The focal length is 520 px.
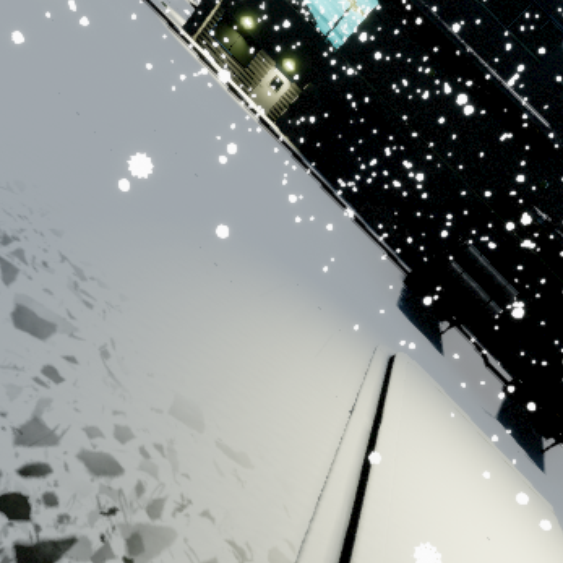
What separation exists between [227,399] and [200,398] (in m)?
0.46

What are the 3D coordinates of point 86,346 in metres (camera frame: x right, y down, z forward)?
(-1.75, 0.59, 4.46)

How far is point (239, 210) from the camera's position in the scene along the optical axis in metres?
12.1

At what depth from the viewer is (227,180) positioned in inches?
527

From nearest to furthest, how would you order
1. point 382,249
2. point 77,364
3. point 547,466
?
1. point 77,364
2. point 547,466
3. point 382,249

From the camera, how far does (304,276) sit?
478 inches

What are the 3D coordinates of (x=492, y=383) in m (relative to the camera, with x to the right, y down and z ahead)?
(8.96, 4.52, 22.94)

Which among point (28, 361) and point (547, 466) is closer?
point (28, 361)

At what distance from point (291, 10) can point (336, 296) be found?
75.4 feet

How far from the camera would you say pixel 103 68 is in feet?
39.9

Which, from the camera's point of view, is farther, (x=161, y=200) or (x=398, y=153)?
(x=398, y=153)

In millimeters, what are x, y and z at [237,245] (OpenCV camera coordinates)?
(-874, -639, 10034)

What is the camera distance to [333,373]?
348 inches

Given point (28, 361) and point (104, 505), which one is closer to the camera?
point (104, 505)

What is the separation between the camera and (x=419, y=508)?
6.71m

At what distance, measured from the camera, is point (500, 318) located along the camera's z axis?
29.3 metres

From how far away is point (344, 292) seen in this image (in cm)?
1412

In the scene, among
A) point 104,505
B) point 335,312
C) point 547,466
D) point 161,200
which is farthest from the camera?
point 547,466

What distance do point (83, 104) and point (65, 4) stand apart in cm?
690

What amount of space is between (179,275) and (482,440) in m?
8.92

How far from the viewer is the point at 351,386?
9055 mm

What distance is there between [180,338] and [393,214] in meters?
25.6

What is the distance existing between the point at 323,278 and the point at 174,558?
10381 mm
